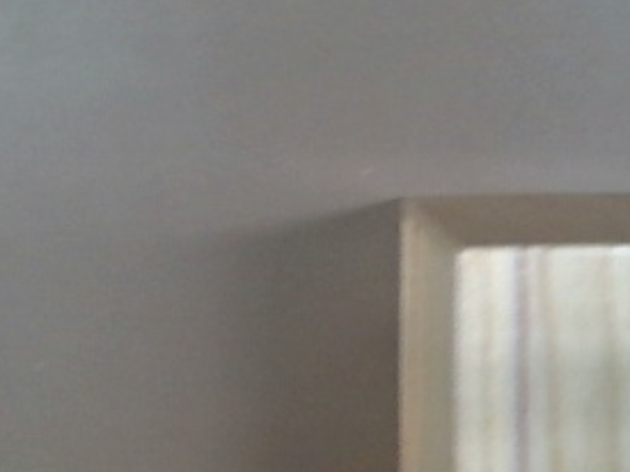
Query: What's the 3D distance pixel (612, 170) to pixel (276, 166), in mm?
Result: ~226 mm
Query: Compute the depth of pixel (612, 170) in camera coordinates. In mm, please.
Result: ~597 mm
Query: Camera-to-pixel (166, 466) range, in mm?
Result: ~620 mm
